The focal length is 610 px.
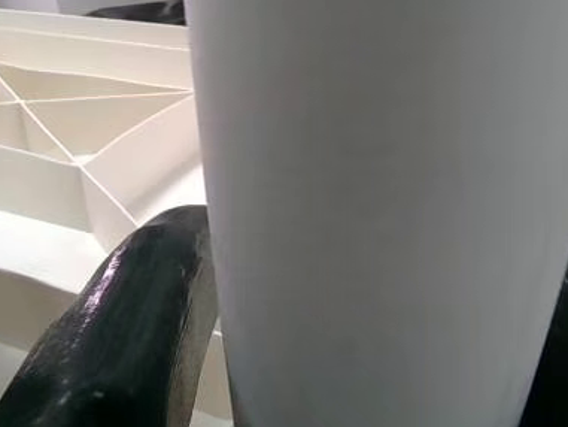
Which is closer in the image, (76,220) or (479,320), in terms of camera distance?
(479,320)

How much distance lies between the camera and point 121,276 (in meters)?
0.067

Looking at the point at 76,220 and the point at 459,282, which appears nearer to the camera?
the point at 459,282

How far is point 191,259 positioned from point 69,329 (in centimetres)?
1.6

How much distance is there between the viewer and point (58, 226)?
0.944 feet

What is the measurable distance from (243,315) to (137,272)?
0.59 inches

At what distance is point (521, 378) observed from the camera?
61 millimetres

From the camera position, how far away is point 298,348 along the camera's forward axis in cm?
5.6

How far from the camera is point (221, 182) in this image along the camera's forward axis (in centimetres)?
5.5

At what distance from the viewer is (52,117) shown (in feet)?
1.077

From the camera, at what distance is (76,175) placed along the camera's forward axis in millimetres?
264

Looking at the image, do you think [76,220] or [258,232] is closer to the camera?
[258,232]

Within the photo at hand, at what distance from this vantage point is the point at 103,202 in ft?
0.844

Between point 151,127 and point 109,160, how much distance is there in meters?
0.034

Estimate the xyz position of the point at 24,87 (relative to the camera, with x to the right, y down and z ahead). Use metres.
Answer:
(-0.167, -0.081, 0.381)

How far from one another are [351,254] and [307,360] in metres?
0.012

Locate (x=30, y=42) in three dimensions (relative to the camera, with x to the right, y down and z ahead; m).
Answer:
(-0.194, -0.130, 0.452)

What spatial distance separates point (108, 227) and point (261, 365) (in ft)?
0.715

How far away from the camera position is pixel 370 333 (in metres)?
0.054

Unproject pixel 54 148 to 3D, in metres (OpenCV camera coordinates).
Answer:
(-0.117, -0.033, 0.304)

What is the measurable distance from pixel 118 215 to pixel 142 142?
0.199ft
